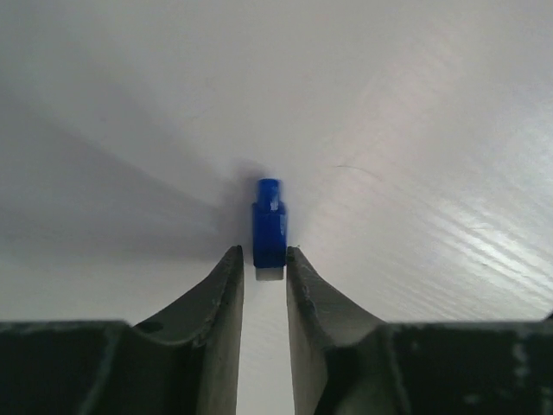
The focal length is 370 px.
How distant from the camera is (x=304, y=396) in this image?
80 mm

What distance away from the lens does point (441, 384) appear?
0.031m

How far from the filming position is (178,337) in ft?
0.210

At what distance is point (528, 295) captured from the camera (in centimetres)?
17.9

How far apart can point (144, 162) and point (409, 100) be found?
3.90 inches

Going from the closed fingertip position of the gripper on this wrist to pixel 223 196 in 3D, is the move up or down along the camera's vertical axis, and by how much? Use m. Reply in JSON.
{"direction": "up", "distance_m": 0.022}

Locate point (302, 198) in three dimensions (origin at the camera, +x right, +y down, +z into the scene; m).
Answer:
(0.010, -0.004, 0.147)

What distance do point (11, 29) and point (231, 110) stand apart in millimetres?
72

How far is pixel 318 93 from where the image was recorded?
132 millimetres

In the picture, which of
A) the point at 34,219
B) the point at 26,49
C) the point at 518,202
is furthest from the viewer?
the point at 518,202

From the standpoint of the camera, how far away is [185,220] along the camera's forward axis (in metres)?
0.145

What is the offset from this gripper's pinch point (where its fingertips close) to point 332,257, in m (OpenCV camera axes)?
(0.028, 0.003, 0.010)

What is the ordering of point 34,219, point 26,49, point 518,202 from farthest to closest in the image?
point 518,202 > point 34,219 > point 26,49

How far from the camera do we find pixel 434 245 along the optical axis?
0.162 m

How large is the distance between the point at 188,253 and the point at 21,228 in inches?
2.52

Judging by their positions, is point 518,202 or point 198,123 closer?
point 198,123

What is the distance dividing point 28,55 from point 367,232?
0.450 ft

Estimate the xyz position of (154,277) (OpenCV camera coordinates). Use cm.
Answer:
(-5.1, 2.9, 15.3)

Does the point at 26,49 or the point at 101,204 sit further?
the point at 101,204

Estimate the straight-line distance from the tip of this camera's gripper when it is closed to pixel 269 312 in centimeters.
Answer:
3.4

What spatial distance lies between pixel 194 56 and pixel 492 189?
12.8 cm

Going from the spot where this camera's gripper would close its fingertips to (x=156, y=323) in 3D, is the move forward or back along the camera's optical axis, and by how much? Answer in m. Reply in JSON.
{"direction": "back", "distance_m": 0.075}

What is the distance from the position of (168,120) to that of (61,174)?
0.145ft

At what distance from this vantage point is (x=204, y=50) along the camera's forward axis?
0.400 ft

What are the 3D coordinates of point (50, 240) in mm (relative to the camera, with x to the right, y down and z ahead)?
(-88, 13, 142)

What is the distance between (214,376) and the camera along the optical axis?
0.231ft
